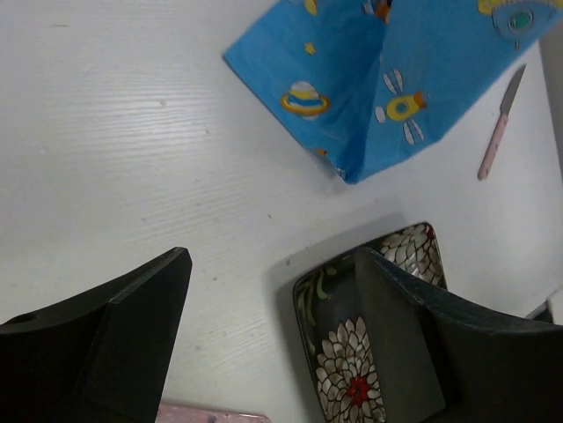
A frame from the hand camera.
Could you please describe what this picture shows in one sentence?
A gripper's two dark fingers are above a pale surface with a blue space-patterned cloth, a dark flower-patterned tray, a small knife with a pink handle, and a pink item partly in view.
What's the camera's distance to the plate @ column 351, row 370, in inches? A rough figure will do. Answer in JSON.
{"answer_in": 13}
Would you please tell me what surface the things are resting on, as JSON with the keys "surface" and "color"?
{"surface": "tabletop", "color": "white"}
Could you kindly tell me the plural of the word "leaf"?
Leaves
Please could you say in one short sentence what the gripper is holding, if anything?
The gripper doesn't appear to be holding anything.
